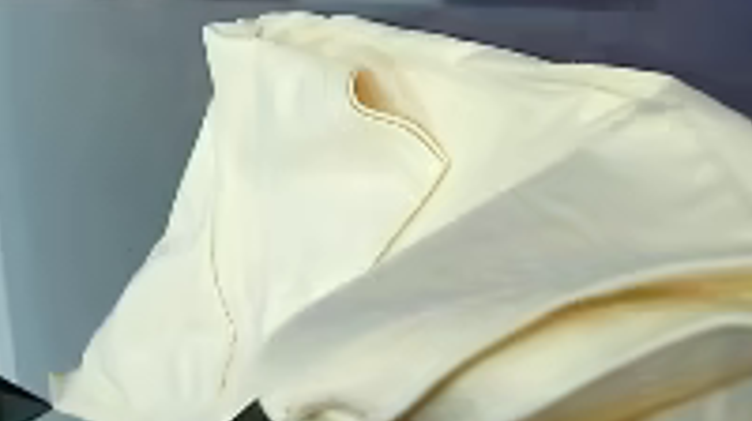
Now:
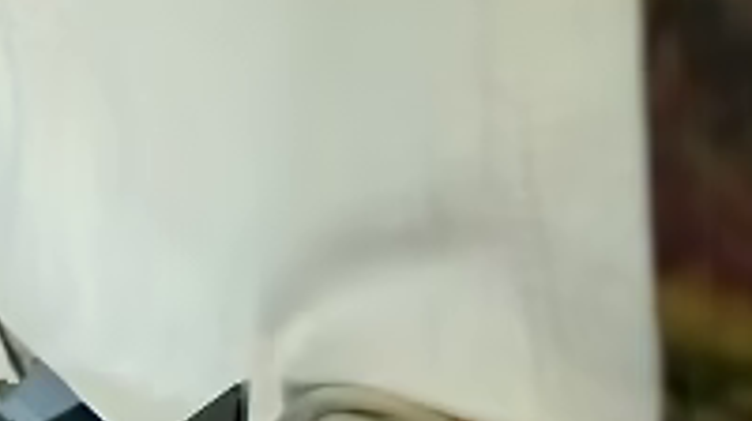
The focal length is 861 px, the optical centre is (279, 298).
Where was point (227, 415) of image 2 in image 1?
on the gripper
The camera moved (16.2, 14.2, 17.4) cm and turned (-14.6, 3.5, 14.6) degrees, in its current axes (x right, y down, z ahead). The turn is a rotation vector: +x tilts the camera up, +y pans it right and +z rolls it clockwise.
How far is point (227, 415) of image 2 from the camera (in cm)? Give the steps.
Same point in image 1: it moves with the camera, so can't triangulate
Estimated depth ≈ 18.1 cm
